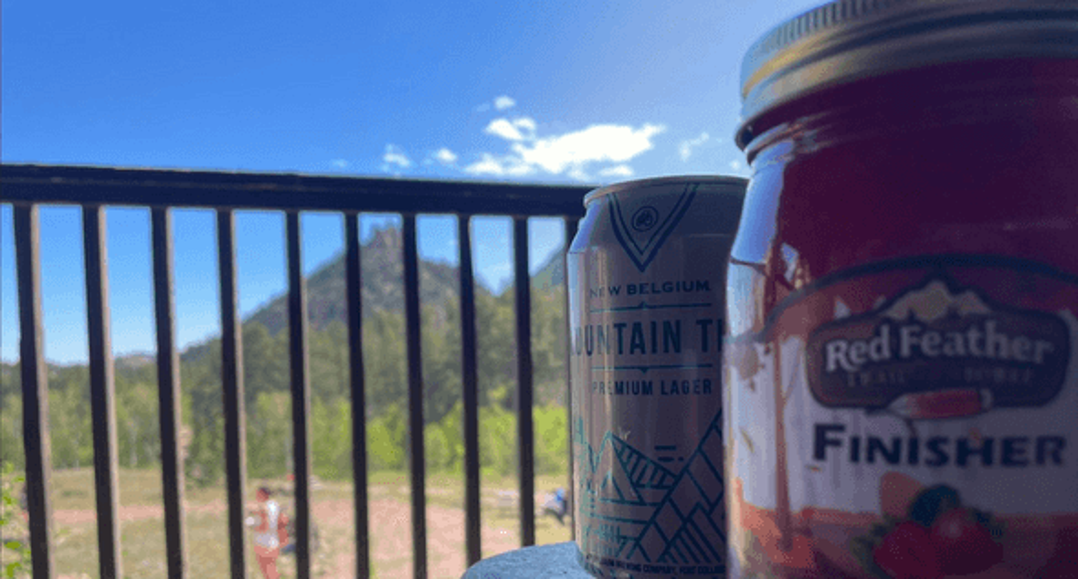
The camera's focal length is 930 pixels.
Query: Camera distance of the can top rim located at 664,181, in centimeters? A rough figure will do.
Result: The can top rim located at 664,181 sits about 28 cm away.
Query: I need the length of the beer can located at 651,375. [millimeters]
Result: It's 117 mm long.
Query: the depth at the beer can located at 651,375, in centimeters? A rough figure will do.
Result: Somewhere near 27 cm.
